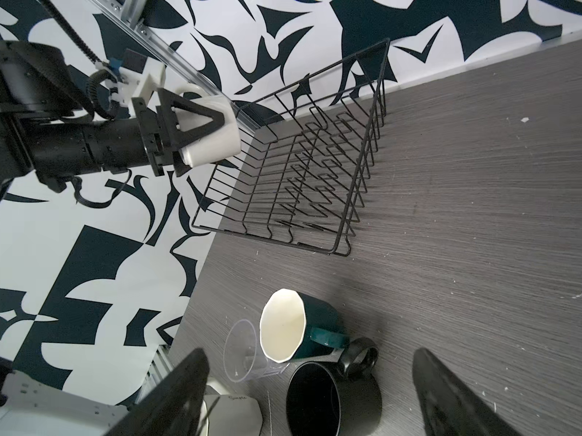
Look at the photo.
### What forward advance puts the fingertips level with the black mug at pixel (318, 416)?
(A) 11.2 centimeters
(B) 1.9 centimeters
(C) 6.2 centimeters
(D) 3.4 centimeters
A

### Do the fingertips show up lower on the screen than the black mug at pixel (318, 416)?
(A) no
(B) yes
A

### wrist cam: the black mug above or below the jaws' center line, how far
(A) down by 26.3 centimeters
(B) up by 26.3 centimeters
A

